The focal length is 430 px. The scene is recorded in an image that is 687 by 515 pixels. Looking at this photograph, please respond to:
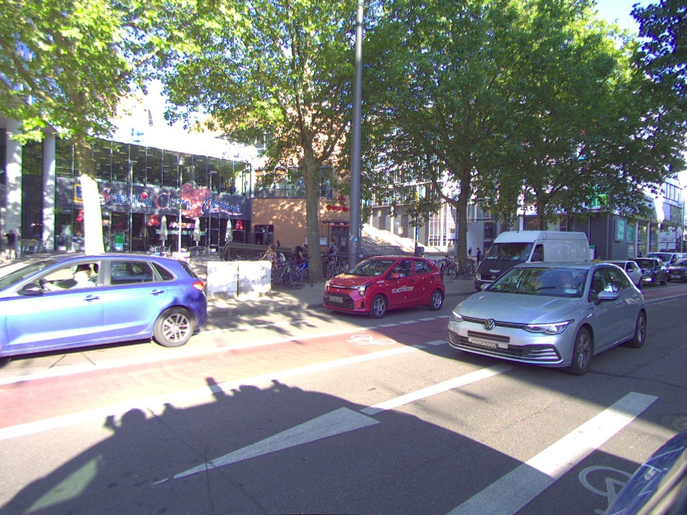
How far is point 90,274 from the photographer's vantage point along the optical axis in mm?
6245

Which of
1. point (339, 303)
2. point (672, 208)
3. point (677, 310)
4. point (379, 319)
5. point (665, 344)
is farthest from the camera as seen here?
point (672, 208)

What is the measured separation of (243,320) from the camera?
9.20 meters

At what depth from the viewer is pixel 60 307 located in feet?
18.2

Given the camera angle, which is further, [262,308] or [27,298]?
[262,308]

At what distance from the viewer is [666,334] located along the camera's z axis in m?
8.59

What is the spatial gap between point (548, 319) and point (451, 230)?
228 ft

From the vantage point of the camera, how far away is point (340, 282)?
10516 millimetres

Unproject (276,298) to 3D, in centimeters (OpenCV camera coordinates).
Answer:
(-191, 113, 1208)

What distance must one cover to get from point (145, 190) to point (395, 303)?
1371 inches

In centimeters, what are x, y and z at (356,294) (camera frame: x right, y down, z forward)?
(29, 83, 1014)

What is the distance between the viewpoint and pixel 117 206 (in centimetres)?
3693

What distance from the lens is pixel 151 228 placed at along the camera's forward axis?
3882cm

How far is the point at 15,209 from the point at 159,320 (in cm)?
2637

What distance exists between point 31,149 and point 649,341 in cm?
4451

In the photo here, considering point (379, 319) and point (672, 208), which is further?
point (672, 208)

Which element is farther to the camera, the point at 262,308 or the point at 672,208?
the point at 672,208

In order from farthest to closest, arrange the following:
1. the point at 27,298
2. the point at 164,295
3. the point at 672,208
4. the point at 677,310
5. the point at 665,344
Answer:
the point at 672,208 → the point at 677,310 → the point at 665,344 → the point at 164,295 → the point at 27,298

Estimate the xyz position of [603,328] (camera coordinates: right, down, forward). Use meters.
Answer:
(3.56, 0.94, 6.13)

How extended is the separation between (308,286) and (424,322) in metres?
7.33

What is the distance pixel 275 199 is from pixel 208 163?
31.0 feet

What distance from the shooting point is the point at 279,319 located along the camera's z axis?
31.1 feet

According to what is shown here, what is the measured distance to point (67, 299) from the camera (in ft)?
18.4
